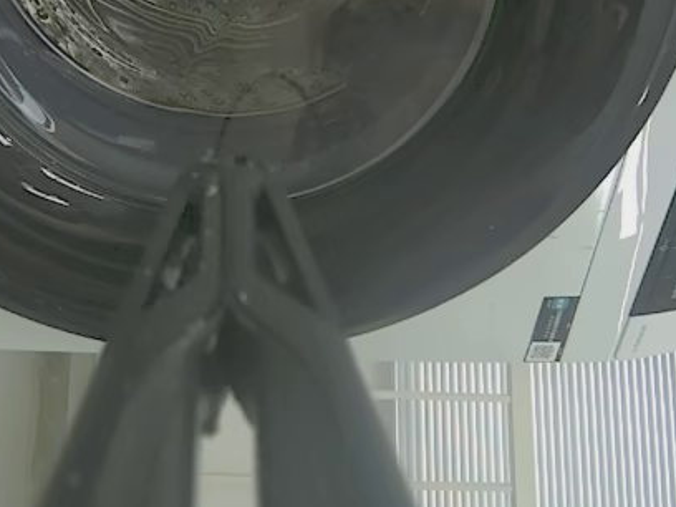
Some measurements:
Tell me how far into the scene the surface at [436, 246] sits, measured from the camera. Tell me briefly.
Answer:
Its depth is about 0.503m.
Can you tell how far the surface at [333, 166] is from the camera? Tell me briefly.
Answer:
Estimated at 0.516m.
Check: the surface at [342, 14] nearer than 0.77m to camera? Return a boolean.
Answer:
True
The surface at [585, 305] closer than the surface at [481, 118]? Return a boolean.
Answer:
False
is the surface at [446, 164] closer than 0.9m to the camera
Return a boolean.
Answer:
True
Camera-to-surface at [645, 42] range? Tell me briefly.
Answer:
Maybe 0.421m.
